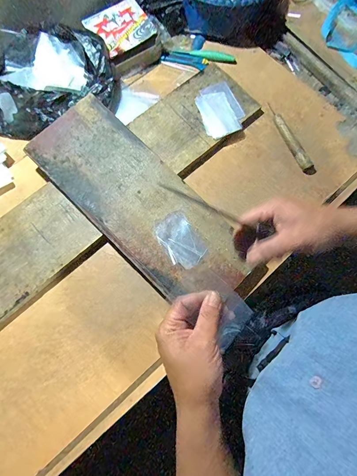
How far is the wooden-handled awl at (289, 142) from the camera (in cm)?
60.1
